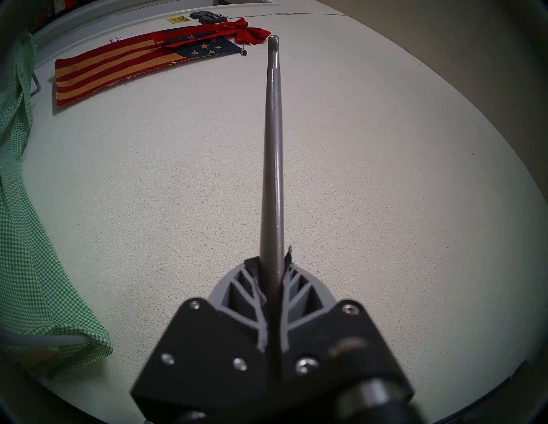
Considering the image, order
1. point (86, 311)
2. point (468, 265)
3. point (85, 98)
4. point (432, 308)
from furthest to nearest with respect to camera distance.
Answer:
point (85, 98) → point (468, 265) → point (432, 308) → point (86, 311)

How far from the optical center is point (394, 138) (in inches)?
27.94

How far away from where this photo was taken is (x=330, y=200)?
523 millimetres

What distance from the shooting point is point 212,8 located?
103.9 cm

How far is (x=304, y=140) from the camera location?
609 mm

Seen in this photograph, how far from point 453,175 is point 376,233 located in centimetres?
50.8

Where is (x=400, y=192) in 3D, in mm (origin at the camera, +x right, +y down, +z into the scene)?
(382, -45, 585)

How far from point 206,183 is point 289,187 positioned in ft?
0.659

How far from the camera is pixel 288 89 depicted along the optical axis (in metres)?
0.727

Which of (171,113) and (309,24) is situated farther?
(309,24)

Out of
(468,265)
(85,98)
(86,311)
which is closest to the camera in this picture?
(86,311)

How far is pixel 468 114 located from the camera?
1.063 metres

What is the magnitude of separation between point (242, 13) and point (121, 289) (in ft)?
4.827

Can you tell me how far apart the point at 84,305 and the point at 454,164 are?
47.28 inches

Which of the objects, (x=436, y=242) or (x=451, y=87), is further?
(x=451, y=87)

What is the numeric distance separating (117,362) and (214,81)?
797mm

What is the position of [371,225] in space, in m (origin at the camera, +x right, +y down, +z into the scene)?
(0.252, 0.045, 0.510)

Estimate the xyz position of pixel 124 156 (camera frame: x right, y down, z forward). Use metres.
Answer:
(-0.362, -0.126, 0.474)

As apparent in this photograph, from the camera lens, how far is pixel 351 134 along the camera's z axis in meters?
0.668

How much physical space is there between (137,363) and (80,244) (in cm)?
25.6

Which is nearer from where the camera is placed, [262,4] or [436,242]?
[436,242]

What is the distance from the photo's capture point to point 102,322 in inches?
12.20

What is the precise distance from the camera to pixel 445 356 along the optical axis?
14.84 inches
